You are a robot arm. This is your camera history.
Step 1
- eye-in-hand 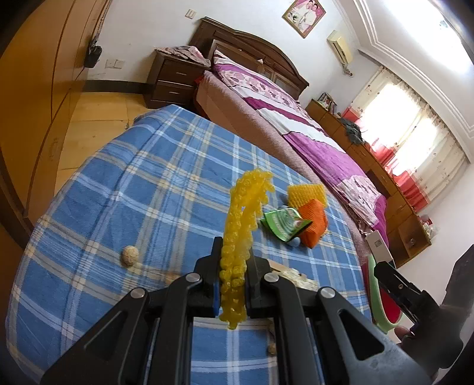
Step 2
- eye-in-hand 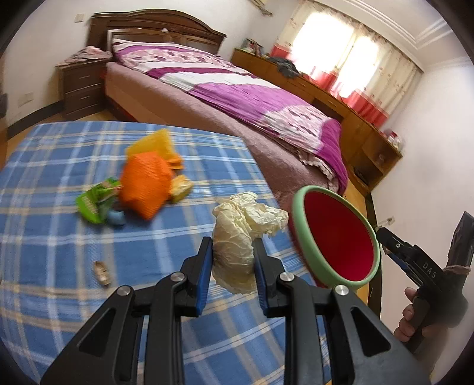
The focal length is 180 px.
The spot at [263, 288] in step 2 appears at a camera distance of seven centimetres.
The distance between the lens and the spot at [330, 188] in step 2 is sixty-nine centimetres.
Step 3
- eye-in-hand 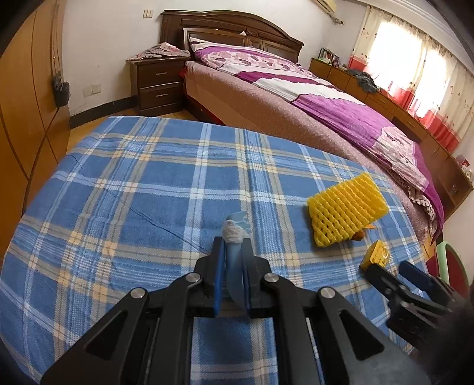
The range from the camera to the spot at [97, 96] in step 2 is one hundred six centimetres.
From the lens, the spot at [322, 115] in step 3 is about sixty-eight centimetres away.
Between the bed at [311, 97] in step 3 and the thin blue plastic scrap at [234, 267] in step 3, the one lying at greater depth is the bed.
